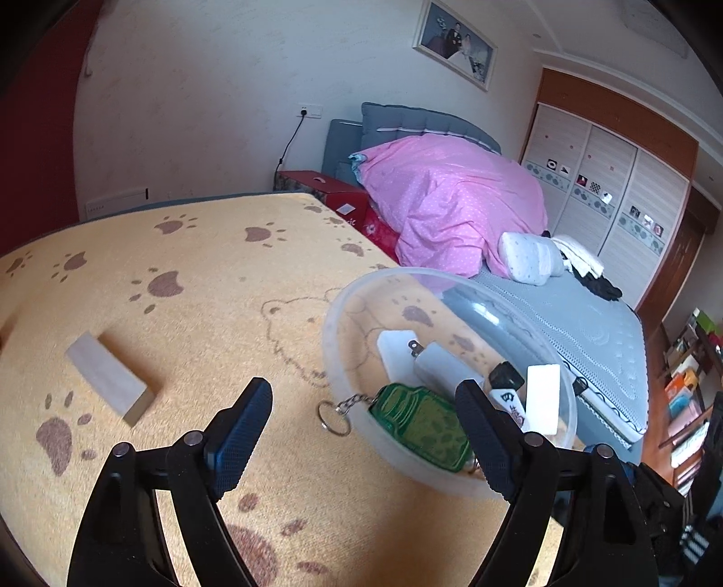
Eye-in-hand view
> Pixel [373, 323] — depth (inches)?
10 inches
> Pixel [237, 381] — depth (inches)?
7 inches
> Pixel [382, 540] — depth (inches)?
4 inches
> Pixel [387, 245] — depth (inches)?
55 inches
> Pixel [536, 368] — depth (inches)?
8 inches
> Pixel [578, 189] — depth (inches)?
97 inches
